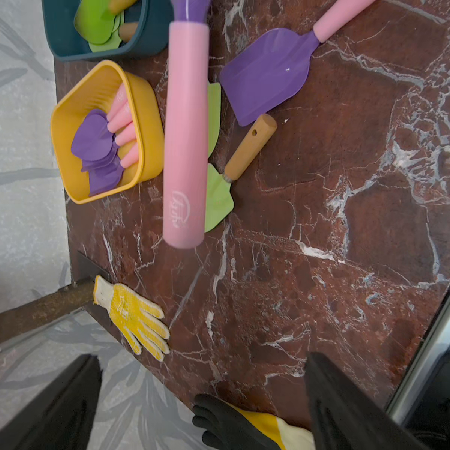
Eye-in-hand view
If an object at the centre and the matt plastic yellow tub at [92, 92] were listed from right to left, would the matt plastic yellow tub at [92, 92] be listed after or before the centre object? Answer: after
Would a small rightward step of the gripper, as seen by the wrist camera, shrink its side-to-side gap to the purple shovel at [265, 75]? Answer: yes
